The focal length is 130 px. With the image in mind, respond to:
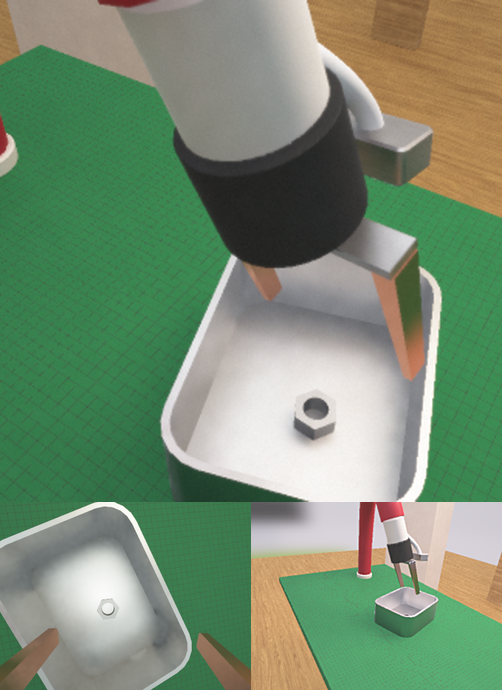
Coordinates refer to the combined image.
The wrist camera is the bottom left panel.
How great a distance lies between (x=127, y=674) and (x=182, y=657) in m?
0.085

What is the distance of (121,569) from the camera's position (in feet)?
0.774

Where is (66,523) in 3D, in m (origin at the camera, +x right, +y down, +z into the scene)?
(-0.066, -0.081, 0.149)

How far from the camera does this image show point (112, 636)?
0.774 ft

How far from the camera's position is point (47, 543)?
0.169 metres

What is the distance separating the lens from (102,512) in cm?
16.0

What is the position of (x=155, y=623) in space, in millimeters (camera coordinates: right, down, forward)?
(56, 50, 248)

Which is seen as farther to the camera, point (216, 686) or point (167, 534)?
point (216, 686)

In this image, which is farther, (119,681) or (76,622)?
(76,622)

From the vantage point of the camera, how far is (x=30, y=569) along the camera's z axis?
20.4cm

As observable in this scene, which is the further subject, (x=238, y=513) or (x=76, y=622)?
(x=238, y=513)

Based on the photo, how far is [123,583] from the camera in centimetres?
23.7

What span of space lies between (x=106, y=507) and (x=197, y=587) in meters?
0.214

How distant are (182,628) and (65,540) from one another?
19.3 centimetres

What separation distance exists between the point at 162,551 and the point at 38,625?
23.1cm

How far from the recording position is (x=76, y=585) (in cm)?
22.5

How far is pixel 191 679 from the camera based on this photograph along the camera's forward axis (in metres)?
0.265
